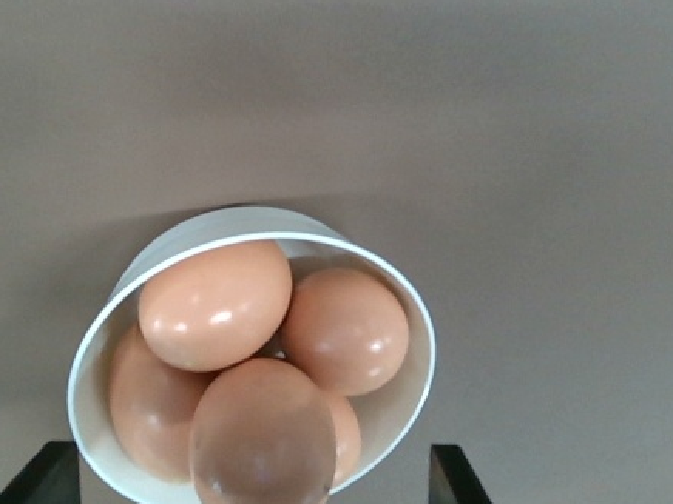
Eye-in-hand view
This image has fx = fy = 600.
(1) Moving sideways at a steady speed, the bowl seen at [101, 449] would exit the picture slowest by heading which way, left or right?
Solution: Right.
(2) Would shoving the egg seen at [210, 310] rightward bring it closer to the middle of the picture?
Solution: Yes.
